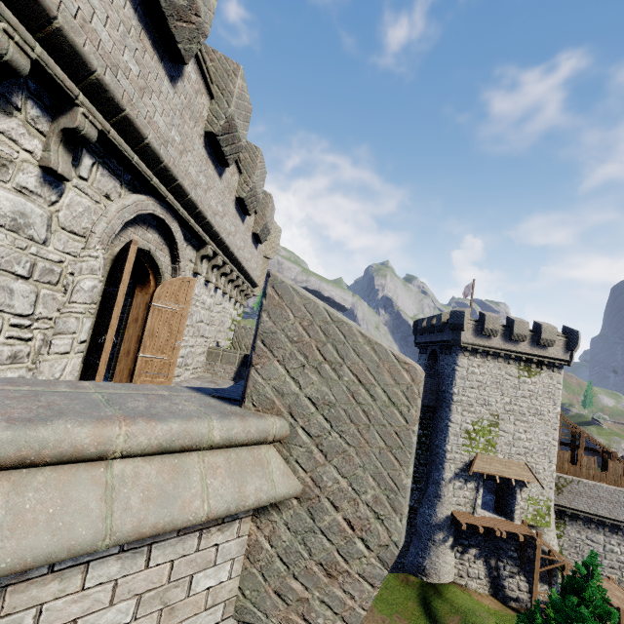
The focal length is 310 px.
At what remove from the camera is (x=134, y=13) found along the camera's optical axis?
4.30 meters

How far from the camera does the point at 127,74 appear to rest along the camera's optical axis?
14.4 ft

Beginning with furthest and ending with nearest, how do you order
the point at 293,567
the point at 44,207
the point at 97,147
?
the point at 97,147 > the point at 44,207 > the point at 293,567

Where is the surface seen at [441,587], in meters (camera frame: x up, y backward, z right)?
(-21.81, -24.70, 10.23)

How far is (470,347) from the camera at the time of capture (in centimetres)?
2798

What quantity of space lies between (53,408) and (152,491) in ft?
1.97

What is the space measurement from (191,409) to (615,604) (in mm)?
37400

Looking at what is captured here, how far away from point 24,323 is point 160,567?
3815mm

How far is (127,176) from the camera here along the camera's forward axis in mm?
5324

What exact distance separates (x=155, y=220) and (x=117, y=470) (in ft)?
20.5

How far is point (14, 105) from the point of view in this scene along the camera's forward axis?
132 inches

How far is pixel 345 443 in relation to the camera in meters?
2.11

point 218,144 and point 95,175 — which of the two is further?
point 218,144

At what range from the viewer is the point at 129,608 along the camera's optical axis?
5.08ft

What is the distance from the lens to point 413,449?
2.13 metres

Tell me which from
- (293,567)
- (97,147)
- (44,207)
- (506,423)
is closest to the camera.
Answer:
(293,567)

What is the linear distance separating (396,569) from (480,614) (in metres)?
8.28

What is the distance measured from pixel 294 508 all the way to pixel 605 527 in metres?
40.8

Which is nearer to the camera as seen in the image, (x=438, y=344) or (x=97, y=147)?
(x=97, y=147)

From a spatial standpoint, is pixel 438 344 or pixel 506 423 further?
pixel 438 344

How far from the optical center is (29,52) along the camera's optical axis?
3.07m

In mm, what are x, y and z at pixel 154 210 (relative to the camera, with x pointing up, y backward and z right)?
(1975, -6047, -3052)

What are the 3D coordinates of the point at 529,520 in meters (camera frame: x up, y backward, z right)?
(-17.73, -26.58, 18.56)
